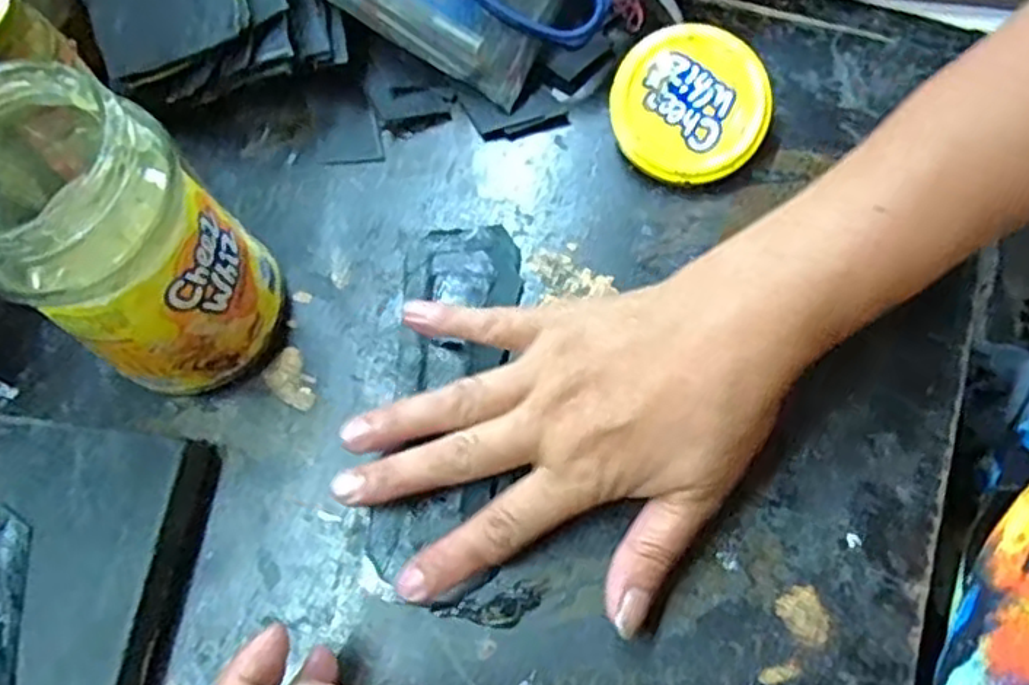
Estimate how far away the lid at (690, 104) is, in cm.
38.7
